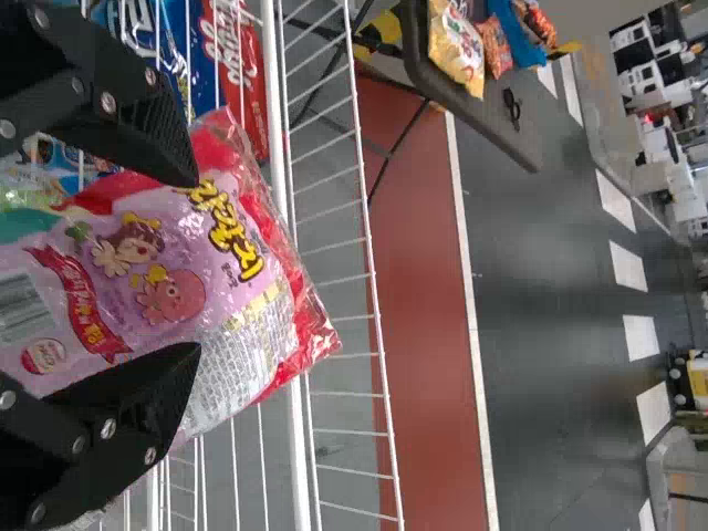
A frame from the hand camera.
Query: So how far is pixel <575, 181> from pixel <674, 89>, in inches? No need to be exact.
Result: Close to 128 in.
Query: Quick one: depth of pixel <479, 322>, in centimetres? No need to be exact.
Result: About 251 cm from the camera.
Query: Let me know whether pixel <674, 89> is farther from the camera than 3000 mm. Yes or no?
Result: Yes
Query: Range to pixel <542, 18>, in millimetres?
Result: Maybe 1295 mm.
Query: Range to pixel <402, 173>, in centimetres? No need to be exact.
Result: Looks like 220 cm.
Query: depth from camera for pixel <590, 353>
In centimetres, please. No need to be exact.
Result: Roughly 375 cm.
